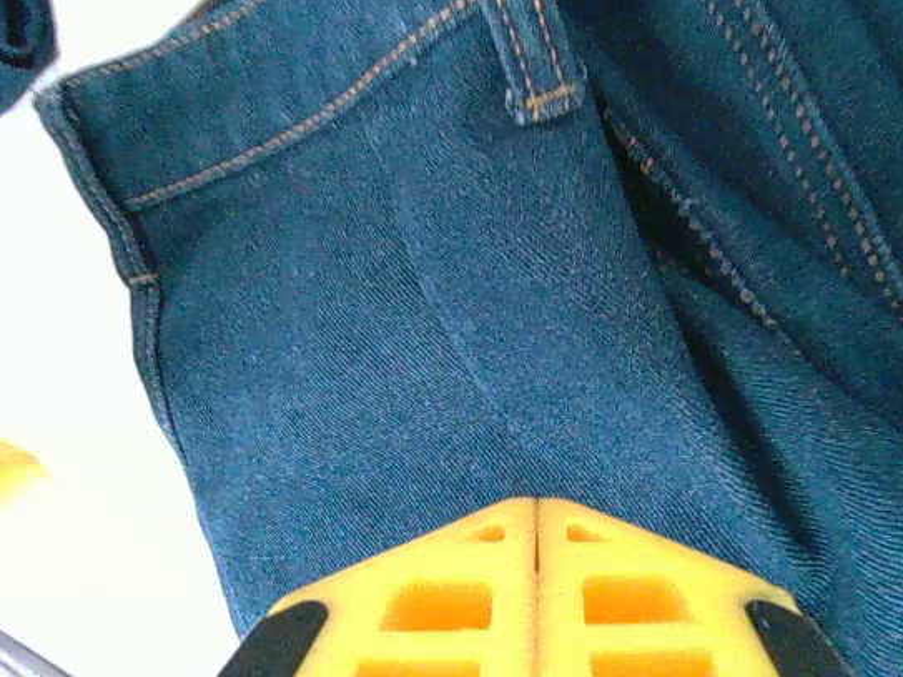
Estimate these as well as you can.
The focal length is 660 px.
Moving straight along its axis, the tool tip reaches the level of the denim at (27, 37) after 0.256 metres.
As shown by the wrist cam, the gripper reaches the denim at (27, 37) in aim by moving up.
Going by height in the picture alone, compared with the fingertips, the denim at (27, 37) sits higher.
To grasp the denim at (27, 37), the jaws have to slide left.
